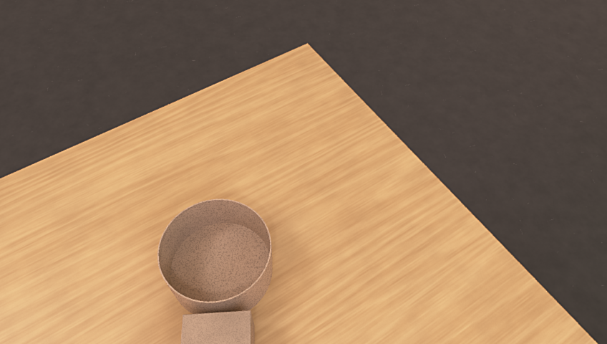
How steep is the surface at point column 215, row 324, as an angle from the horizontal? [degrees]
0°
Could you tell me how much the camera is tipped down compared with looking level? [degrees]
56°
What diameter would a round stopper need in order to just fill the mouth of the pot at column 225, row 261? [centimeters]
12cm
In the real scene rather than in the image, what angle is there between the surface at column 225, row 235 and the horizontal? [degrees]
0°
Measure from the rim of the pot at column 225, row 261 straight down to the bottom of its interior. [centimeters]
5cm
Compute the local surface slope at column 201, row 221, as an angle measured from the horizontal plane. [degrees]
89°
